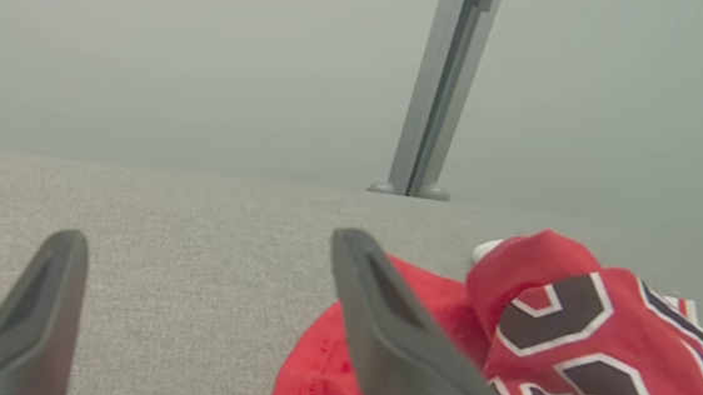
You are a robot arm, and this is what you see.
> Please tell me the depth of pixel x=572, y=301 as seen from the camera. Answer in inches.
Approximately 10 inches
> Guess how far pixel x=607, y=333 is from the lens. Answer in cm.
Approximately 23 centimetres
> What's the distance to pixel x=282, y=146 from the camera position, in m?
Approximately 0.78 metres
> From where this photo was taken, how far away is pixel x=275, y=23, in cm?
Approximately 71 centimetres
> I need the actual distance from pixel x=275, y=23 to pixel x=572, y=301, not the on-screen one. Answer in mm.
Approximately 546 millimetres
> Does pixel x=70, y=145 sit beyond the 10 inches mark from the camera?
Yep
